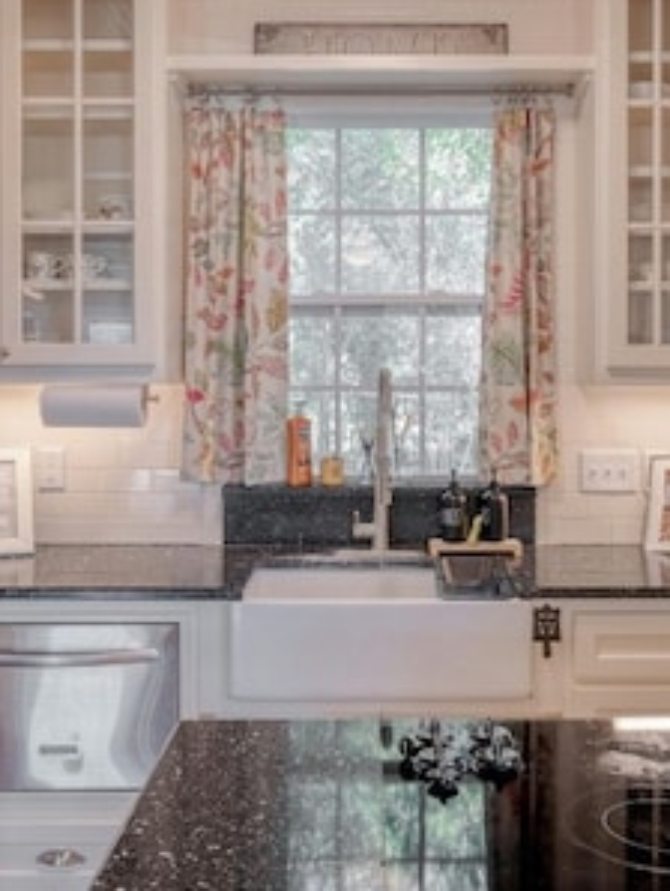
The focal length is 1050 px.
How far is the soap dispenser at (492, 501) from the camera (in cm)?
293.8
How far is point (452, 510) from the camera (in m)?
2.906
